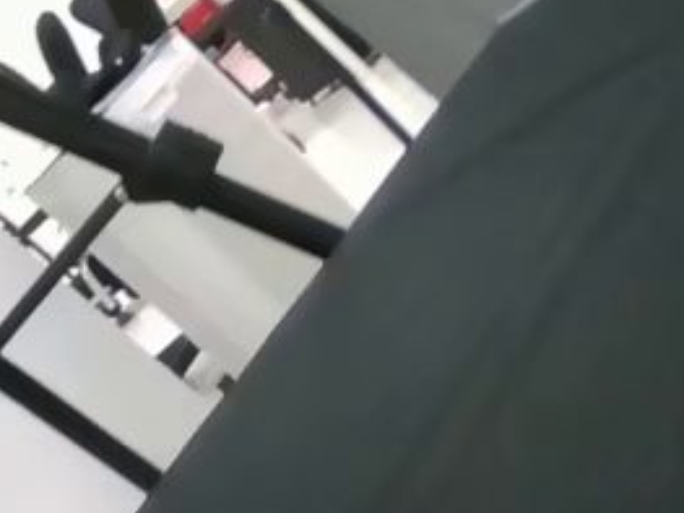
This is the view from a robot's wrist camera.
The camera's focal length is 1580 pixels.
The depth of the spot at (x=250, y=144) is three hundred five centimetres.
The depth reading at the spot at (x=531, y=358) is forty-four centimetres.
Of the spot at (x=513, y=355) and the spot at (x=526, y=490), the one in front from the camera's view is the spot at (x=526, y=490).
